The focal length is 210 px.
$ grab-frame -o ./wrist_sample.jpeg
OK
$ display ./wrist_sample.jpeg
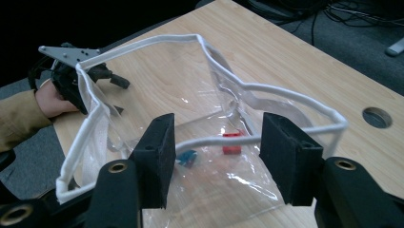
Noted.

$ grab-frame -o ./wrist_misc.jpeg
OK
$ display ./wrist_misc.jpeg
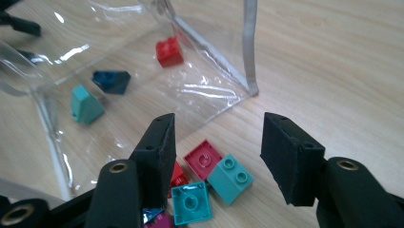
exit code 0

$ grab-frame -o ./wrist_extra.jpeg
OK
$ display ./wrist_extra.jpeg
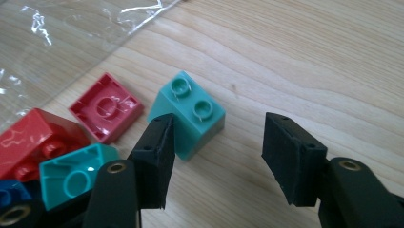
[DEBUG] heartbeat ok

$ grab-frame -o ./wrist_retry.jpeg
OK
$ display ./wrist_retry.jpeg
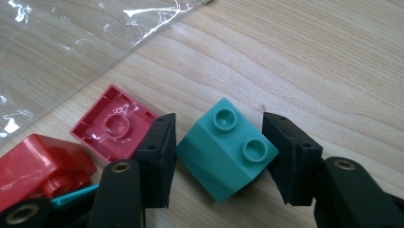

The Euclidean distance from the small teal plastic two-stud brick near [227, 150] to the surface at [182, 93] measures 5 cm.
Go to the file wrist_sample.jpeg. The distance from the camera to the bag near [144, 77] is 49 cm.
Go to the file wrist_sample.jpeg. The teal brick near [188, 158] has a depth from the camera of 37 cm.
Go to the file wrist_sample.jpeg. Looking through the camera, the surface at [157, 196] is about 7 cm away.
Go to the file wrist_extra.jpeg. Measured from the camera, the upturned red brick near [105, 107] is 13 cm away.
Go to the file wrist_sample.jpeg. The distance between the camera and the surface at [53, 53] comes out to 32 cm.
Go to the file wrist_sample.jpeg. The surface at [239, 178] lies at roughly 34 cm from the camera.
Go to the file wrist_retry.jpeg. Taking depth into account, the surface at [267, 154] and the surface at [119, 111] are 8 cm apart.
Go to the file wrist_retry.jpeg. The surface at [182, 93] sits 12 cm from the camera.
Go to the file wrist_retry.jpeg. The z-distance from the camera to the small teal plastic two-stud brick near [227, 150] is 7 cm.
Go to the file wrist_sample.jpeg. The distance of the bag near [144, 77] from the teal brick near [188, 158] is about 24 cm.
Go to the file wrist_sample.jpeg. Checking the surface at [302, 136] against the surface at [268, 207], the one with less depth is the surface at [302, 136].
